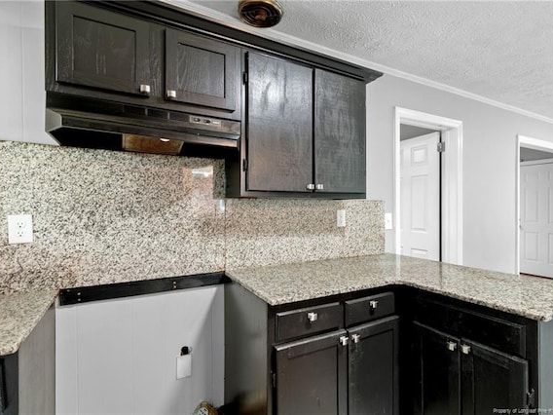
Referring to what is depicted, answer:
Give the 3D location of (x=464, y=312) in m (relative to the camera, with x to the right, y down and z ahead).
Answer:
(0.87, 0.48, 1.42)

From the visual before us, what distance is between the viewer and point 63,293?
1.51 metres

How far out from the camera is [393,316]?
5.56ft

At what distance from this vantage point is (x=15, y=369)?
94cm

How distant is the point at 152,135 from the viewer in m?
1.34

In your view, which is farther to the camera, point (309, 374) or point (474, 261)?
point (474, 261)

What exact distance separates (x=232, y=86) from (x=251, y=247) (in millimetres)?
938

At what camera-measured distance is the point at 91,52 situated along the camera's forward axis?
127 centimetres

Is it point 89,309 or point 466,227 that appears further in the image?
point 466,227

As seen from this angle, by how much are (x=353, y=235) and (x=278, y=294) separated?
109 centimetres

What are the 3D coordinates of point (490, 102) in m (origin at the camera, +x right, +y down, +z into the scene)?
(2.17, -1.06, 3.11)

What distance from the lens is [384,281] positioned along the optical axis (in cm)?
165

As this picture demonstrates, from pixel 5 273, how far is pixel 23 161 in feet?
1.63

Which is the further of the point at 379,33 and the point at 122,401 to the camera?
the point at 379,33

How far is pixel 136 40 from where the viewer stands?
135 cm

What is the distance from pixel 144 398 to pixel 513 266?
354cm

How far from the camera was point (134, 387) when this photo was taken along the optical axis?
5.49ft

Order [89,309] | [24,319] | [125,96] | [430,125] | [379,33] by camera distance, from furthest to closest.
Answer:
1. [430,125]
2. [379,33]
3. [89,309]
4. [125,96]
5. [24,319]

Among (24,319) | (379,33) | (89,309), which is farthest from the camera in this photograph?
(379,33)

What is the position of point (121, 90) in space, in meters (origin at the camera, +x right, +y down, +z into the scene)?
(-0.64, -0.48, 1.32)

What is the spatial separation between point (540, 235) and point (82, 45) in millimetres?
6623

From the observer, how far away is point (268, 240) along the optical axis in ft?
6.58

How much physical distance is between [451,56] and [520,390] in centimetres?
213
